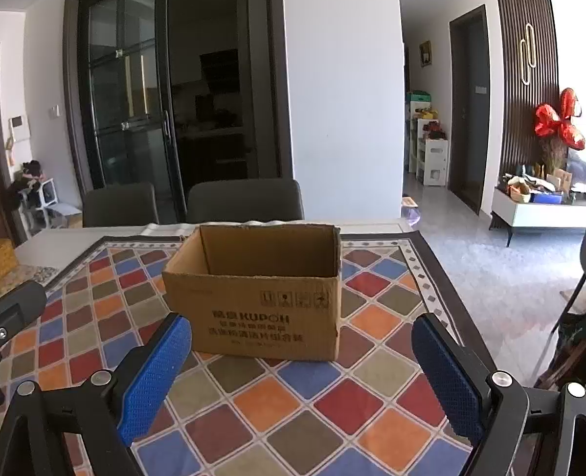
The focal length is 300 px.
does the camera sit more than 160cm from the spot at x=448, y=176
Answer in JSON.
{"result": true}
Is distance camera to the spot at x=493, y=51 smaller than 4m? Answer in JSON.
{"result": true}
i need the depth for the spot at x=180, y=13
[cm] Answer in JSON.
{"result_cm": 177.5}
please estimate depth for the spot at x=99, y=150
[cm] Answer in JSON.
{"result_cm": 176.1}
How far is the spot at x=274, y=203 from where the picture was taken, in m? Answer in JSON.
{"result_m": 0.911}
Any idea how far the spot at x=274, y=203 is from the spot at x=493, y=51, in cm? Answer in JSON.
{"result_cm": 249.8}
